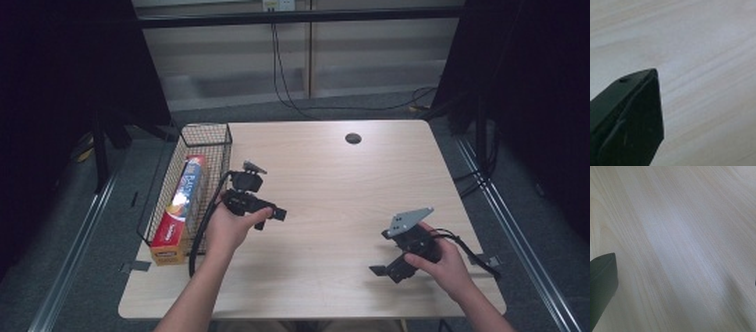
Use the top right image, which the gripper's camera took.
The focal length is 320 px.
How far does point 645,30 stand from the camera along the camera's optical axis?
0.666ft

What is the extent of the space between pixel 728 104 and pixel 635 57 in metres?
0.062

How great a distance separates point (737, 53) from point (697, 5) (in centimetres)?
4.0

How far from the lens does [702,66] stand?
199 millimetres

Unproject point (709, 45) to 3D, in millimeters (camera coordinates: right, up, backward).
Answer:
(23, 23, -200)

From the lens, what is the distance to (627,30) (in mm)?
203

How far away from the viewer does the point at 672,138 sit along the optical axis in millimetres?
195

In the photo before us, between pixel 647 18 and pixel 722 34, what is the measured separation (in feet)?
0.153

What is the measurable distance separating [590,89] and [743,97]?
0.088 meters

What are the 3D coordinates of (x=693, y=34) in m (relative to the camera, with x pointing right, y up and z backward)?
(0.013, 0.030, -0.202)

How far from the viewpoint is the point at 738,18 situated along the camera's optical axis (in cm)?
20.2

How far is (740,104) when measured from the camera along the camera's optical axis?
0.195 meters

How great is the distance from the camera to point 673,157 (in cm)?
19.3

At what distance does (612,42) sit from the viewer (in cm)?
20.3

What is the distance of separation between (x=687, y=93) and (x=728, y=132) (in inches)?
1.33

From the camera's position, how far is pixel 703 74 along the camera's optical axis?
19.8cm

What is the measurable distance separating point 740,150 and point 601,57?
9.8 cm

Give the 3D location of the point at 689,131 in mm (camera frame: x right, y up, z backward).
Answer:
(11, -28, -194)
